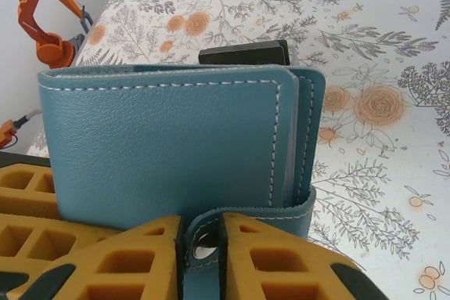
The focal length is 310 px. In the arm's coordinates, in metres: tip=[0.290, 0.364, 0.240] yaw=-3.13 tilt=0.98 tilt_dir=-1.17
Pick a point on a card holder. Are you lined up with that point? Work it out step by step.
Card holder: pixel (168, 142)
Where the gripper would land if it went straight down: (202, 230)
Gap right in the image ≈ 0.004 m
Gap up in the image ≈ 0.020 m
Image right, in the arm's axes = (cos(yaw), sin(yaw)) = (cos(-3.13), sin(-3.13)) = (-1.000, -0.012)
Image up, in the arm's axes = (-sin(yaw), cos(yaw)) = (0.012, -1.000)
Move = gap right × image right + gap up × image up = 0.004 × (-1.000, -0.012) + 0.020 × (0.012, -1.000) = (-0.004, -0.020) m
Goal = tip + move = (0.290, 0.364) + (-0.004, -0.020) = (0.286, 0.344) m
Distance to move = √((-0.004)² + (-0.020)²) = 0.02040 m
Lined up (within 0.02 m)? 0.02040 ≥ 0.02, so no
